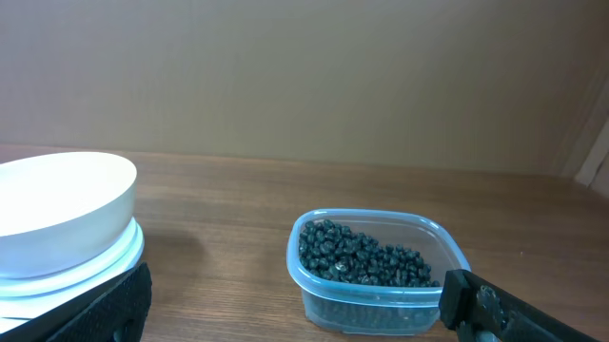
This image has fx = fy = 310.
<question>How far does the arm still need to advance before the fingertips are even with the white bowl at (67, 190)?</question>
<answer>25.0 centimetres more.</answer>
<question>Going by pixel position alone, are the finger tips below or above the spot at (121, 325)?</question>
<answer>In the frame, the finger tips are above the spot at (121, 325).</answer>
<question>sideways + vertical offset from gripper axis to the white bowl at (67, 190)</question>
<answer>Go 28.4 centimetres to the left and 10.3 centimetres down.</answer>
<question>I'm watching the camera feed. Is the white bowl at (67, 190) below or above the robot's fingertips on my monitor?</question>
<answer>The white bowl at (67, 190) appears above the robot's fingertips in the picture.</answer>
